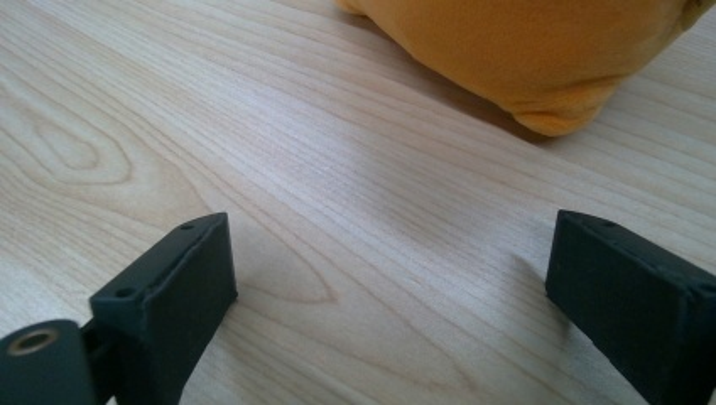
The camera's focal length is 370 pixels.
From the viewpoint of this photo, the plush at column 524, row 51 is 10 centimetres away.
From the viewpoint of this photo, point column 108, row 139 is 13 centimetres away.
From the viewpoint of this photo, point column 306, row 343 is 9 centimetres away.
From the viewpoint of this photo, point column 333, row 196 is 12 centimetres away.
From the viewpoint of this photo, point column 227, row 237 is 9 centimetres away.
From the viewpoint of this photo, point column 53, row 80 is 14 centimetres away.
